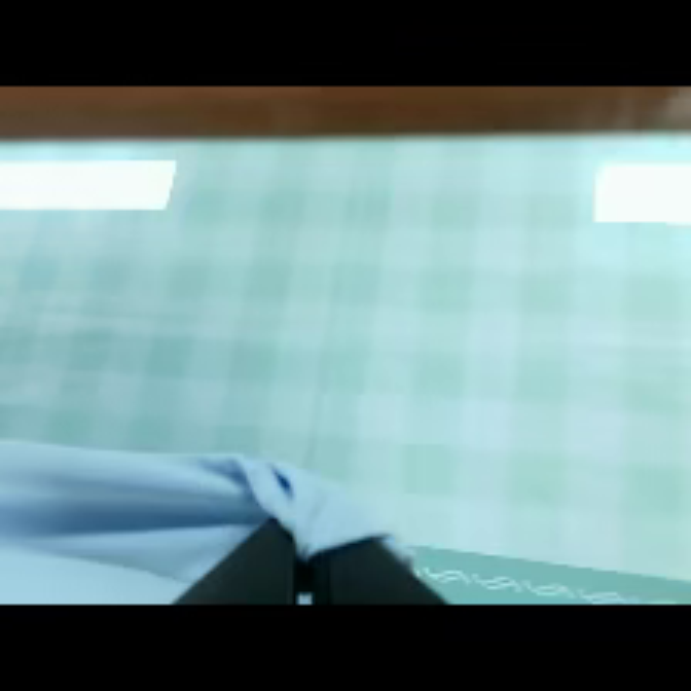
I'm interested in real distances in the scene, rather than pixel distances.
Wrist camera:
**Question:** How far apart, point to point, are the point at column 599, row 488 and the point at column 97, row 384?
**Answer:** 42.4 centimetres

**Question:** Next: depth of the point at column 328, row 325 minus depth of the point at column 664, row 436.
**Answer:** 8.8 centimetres

**Question:** Depth to the point at column 599, row 488, please.
**Answer:** 51.7 centimetres

**Question:** Depth estimate for the point at column 513, row 334, please.
**Answer:** 57.3 centimetres

**Question:** Do you think the point at column 97, row 251 or the point at column 467, row 343 is closer to the camera?
**Answer:** The point at column 467, row 343

**Question:** How far apart are the point at column 328, row 325 and the point at column 513, row 334 in real space, point to point?
**Answer:** 15.3 centimetres

